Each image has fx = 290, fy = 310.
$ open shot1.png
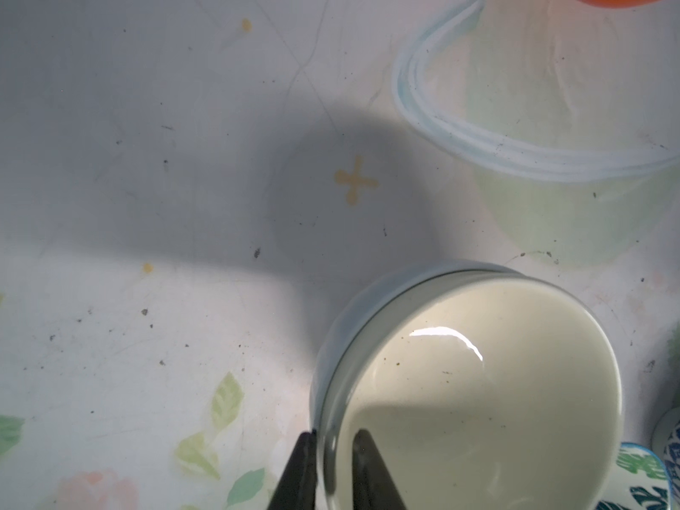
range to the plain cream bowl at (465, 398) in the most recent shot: 141 mm.
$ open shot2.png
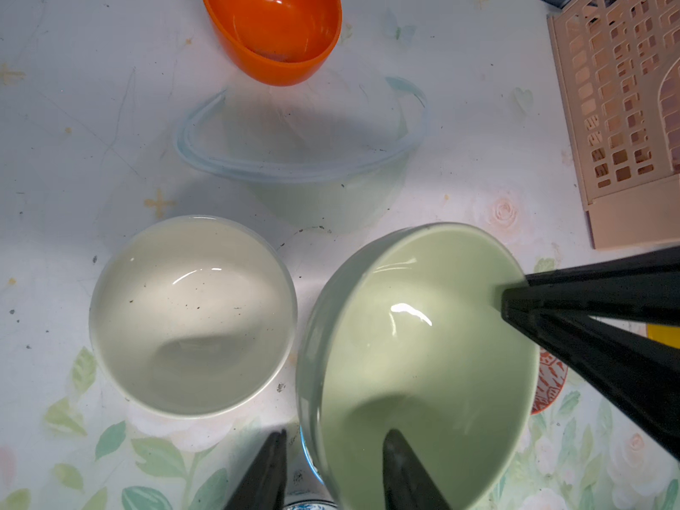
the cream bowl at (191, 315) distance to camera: 218 mm.
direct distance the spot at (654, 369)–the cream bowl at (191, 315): 248 mm.
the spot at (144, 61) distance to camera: 250 mm.
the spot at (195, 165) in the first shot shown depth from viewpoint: 136 mm.
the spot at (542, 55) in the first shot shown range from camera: 172 mm.
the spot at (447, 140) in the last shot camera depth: 353 mm.
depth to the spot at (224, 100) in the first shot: 136 mm.
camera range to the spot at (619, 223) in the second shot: 386 mm.
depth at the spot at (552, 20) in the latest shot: 437 mm.
